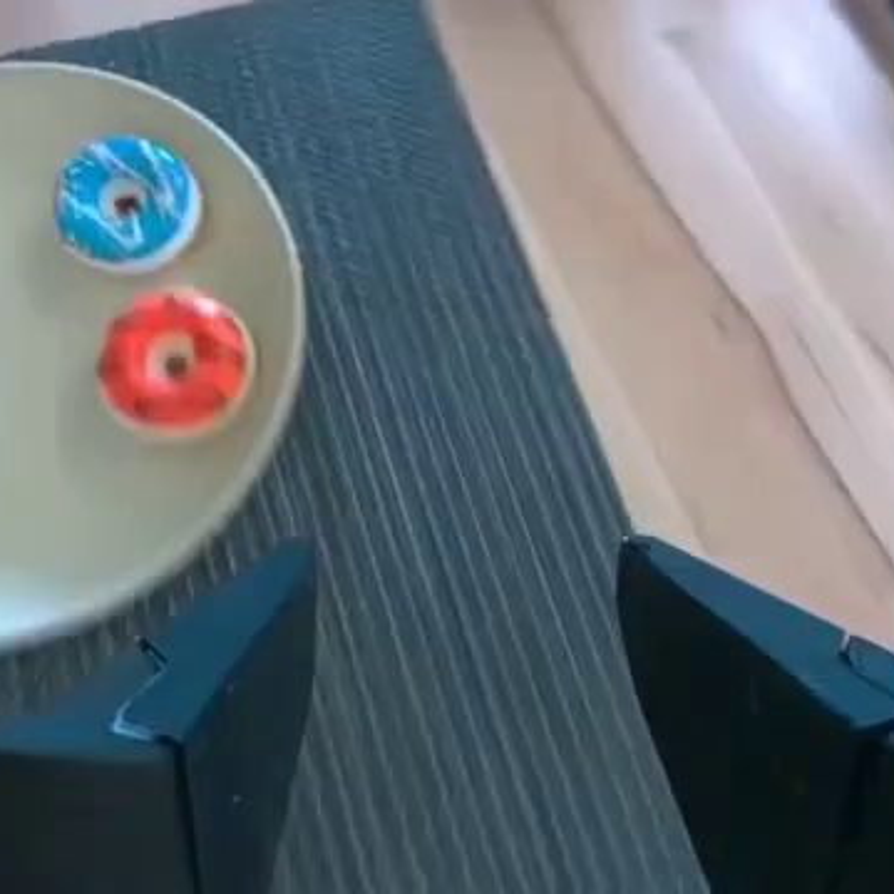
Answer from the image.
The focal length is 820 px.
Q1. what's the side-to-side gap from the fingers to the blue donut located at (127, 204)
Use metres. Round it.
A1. Left: 0.10 m.

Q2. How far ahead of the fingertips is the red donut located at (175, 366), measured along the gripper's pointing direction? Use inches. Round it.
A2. 6 in.

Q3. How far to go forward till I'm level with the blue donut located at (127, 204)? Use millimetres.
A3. 183 mm.

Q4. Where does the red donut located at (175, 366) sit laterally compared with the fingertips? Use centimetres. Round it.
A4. Left: 8 cm.

